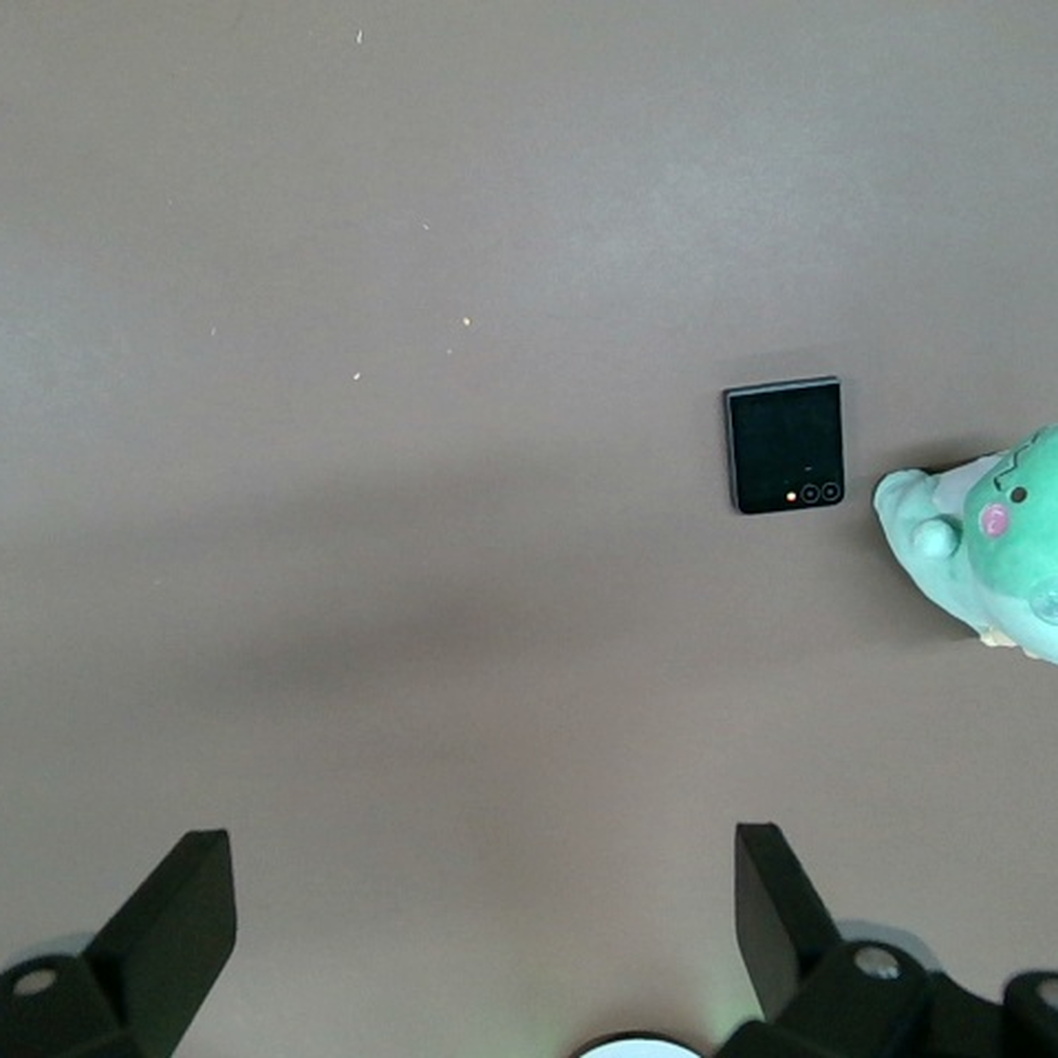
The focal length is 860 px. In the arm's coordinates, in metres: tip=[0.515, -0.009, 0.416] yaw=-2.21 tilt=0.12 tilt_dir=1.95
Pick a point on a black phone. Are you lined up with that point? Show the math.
Black phone: at (783, 424)
Where the gripper would land: (557, 486)
Offset right in the picture ≈ 0.145 m
Offset up in the picture ≈ 0.042 m
Picture right, in the arm's axes = (cos(yaw), sin(yaw)) = (cos(-2.21), sin(-2.21)) = (-0.597, -0.803)
Picture up, in the arm's axes = (-sin(yaw), cos(yaw)) = (0.803, -0.597)
Move = offset right × picture right + offset up × picture up = 0.145 × (-0.597, -0.803) + 0.042 × (0.803, -0.597) = (-0.053, -0.142) m
Goal = tip + move = (0.515, -0.009) + (-0.053, -0.142) = (0.462, -0.151) m
Distance to move = √((-0.053)² + (-0.142)²) = 0.152 m
Lined up (within 0.02 m)? 0.152 ≥ 0.02, so no
